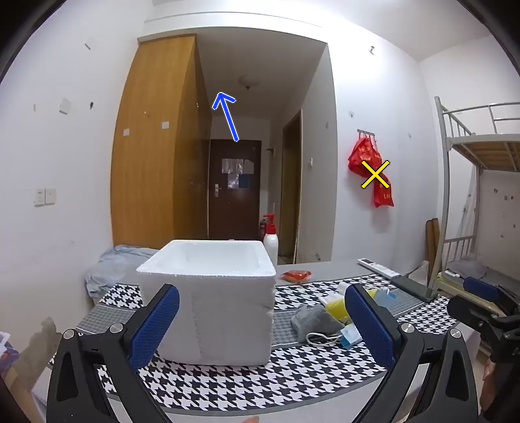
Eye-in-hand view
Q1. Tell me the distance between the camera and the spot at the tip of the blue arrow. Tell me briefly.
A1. 2.66 metres or so.

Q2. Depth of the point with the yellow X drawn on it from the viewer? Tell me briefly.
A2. Looks like 1.42 metres.

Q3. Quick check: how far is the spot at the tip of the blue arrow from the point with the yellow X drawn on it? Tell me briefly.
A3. Around 2.62 metres, point to point.

